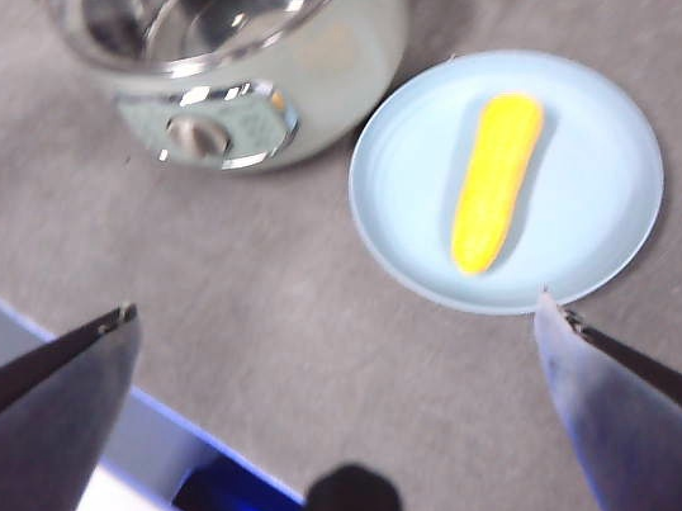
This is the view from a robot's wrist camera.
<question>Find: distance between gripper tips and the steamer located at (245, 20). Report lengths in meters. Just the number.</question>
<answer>0.417</answer>
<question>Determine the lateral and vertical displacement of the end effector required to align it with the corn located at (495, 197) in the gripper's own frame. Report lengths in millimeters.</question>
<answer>97 to the right, then 52 down</answer>
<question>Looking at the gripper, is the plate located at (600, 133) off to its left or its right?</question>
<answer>right</answer>
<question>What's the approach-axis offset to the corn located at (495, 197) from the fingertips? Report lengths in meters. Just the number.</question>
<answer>0.226</answer>
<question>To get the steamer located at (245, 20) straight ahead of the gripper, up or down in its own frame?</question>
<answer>up</answer>
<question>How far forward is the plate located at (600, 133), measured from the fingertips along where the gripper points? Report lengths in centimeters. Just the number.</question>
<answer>27.5</answer>
